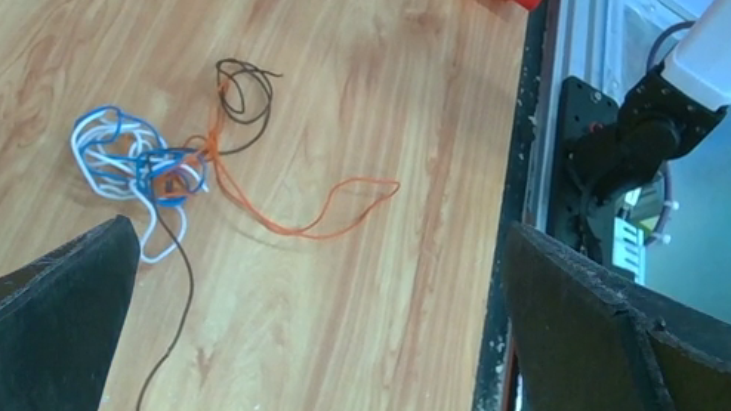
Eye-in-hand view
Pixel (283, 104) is 0.0 inches above the table.
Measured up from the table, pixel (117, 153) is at 0.7 inches.
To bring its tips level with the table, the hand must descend 10.9 inches.
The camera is 16.0 inches above the table.
